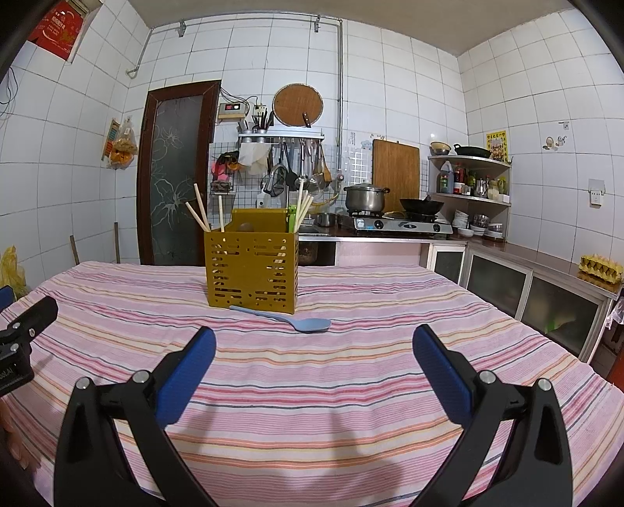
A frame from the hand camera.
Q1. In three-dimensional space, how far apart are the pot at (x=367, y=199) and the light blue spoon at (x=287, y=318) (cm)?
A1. 116 centimetres

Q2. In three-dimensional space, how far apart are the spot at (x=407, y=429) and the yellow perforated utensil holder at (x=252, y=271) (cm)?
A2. 31 centimetres

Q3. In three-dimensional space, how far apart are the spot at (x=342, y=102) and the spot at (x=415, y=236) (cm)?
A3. 115 centimetres

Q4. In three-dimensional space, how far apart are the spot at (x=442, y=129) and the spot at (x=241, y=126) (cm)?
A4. 173 centimetres

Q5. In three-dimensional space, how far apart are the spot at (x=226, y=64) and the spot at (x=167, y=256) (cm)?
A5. 160 centimetres

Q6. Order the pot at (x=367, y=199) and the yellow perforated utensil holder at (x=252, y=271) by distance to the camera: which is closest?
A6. the yellow perforated utensil holder

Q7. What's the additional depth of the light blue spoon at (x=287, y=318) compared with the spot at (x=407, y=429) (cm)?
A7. 19 centimetres

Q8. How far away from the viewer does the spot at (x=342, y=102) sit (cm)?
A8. 156 centimetres

